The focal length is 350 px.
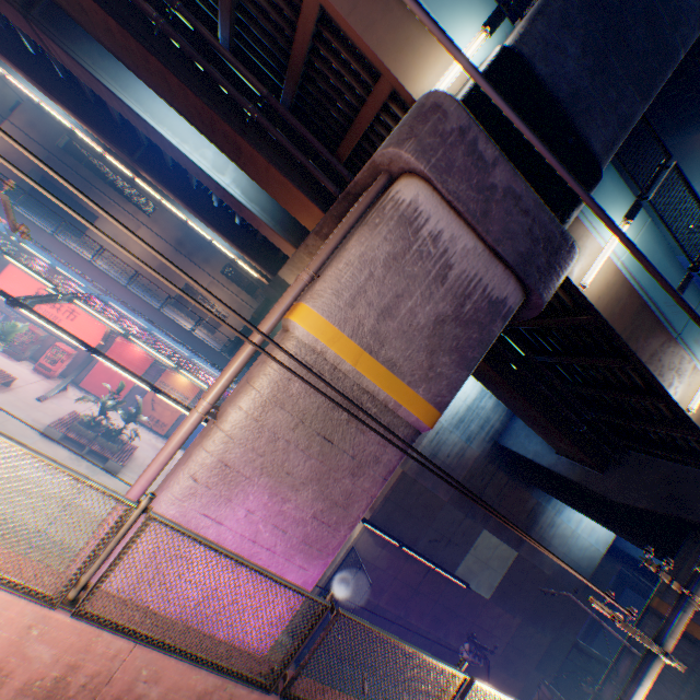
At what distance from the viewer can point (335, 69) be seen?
24.1 ft

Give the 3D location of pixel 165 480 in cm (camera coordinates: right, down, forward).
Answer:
(-309, 219, 587)

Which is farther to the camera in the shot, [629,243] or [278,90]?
[278,90]

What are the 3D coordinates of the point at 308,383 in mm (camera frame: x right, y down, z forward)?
(-404, 328, 3443)

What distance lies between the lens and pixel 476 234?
20.0 feet

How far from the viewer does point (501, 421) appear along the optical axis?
1848 centimetres

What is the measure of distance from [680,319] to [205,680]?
39.3 feet

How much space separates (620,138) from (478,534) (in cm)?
1845

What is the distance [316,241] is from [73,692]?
27.9 feet

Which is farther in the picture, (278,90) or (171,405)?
(171,405)

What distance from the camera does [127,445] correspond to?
2020cm

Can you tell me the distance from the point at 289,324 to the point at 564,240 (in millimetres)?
5360

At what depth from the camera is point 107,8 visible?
303 inches

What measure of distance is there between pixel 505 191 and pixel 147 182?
1172 inches

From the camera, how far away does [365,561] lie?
1697cm

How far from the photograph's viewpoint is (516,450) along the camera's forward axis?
56.2ft

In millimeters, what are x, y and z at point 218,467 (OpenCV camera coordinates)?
(-1995, 1779, 5297)

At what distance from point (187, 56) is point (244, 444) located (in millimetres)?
9080

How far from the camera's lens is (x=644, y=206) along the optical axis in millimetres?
20859

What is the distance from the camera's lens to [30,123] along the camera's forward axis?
3725cm

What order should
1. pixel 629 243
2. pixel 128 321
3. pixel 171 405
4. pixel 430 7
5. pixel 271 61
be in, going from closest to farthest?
pixel 629 243 → pixel 430 7 → pixel 271 61 → pixel 128 321 → pixel 171 405

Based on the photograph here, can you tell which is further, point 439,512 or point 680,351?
point 439,512

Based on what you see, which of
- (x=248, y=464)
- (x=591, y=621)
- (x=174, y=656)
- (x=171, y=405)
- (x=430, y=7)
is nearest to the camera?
(x=174, y=656)
